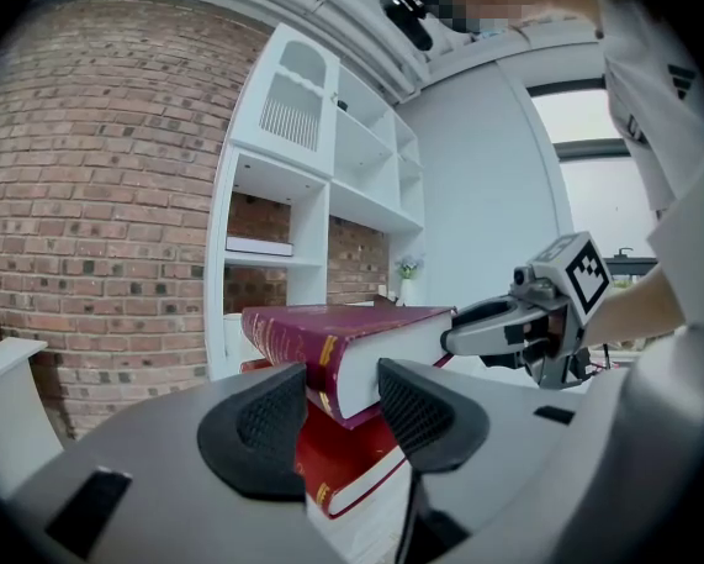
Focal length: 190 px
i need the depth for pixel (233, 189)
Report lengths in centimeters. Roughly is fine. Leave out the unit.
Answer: 49
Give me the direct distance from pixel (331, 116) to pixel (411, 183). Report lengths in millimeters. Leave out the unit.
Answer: 692
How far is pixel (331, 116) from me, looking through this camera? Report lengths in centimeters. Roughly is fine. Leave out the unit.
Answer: 48
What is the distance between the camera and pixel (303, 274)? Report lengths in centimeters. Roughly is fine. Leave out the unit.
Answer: 58
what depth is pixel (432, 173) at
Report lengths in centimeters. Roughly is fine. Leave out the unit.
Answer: 113
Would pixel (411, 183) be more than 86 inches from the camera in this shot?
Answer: no
